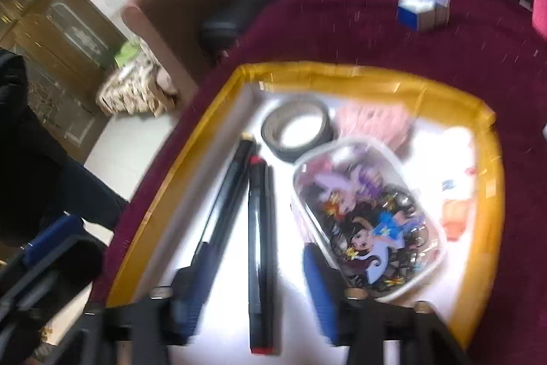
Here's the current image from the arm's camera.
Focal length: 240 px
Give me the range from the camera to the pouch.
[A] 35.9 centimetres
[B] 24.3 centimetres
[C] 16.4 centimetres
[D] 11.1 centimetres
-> [D] 11.1 centimetres
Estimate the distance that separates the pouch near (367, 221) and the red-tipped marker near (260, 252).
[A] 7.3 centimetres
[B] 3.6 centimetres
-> [A] 7.3 centimetres
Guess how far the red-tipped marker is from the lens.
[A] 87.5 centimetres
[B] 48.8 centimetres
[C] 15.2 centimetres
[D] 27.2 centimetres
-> [C] 15.2 centimetres
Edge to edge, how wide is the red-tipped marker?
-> 1.9 centimetres
